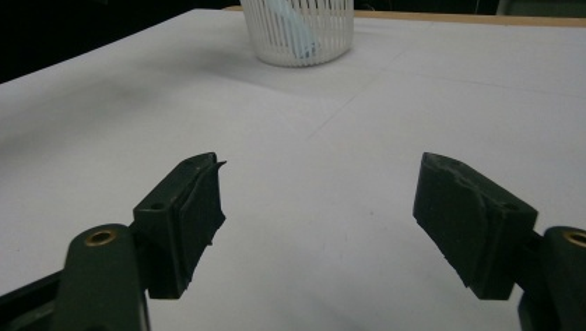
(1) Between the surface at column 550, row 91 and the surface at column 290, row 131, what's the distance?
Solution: 20.5 cm
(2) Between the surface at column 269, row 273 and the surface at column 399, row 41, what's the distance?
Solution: 31.4 cm
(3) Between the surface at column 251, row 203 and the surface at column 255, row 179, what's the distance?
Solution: 2.2 cm
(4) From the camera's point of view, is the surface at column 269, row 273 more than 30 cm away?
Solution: Nope
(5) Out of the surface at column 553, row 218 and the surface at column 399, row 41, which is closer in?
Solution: The surface at column 553, row 218
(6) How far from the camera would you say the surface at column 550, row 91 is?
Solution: 23.4 cm
